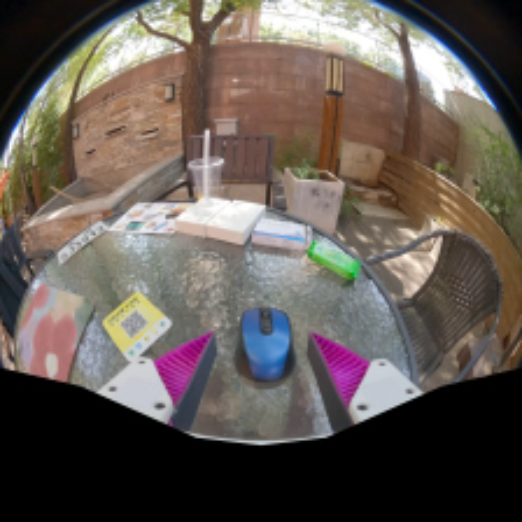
In Hebrew reading order, which of the white planter or the wooden fence would be read last?
A) the wooden fence
B) the white planter
Answer: B
Does the wooden fence sit sideways between the white planter and the image's left edge?
A) no
B) yes
Answer: A
